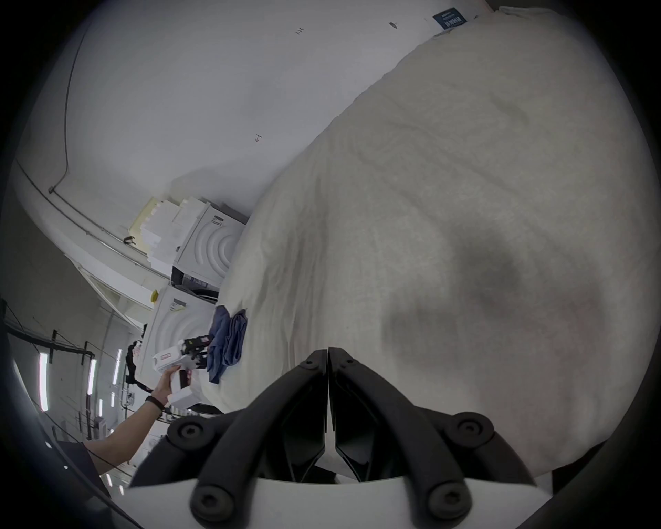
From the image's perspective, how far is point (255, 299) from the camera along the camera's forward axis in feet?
1.452

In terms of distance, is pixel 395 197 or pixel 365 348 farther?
pixel 395 197

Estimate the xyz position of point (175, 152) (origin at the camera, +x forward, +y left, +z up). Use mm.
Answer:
(934, 1088, 786)

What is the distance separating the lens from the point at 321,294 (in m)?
0.259

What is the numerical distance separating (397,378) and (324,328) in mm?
111

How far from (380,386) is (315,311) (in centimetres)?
19.4

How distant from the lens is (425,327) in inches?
5.44

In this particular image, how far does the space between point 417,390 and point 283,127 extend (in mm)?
1207

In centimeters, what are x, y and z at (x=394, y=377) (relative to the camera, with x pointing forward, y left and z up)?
(13.8, -5.2, -9.2)

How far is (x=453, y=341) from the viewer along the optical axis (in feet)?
0.380

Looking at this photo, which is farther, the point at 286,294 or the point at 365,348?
the point at 286,294

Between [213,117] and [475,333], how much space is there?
54.56 inches

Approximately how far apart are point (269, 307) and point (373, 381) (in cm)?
33.1

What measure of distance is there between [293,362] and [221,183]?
139.9 cm

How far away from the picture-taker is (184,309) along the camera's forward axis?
83.6cm

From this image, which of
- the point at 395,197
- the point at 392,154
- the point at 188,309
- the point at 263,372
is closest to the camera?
the point at 395,197

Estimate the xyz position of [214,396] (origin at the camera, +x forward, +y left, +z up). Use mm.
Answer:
(492, 393, -446)

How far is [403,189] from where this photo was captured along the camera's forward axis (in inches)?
8.58

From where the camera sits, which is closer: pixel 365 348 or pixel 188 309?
pixel 365 348

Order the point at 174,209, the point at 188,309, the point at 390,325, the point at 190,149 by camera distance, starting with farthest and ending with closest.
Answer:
the point at 174,209 > the point at 190,149 > the point at 188,309 > the point at 390,325

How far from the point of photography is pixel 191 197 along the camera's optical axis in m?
1.182

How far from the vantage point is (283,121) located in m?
0.869

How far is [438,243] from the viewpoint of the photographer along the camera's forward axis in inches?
6.23
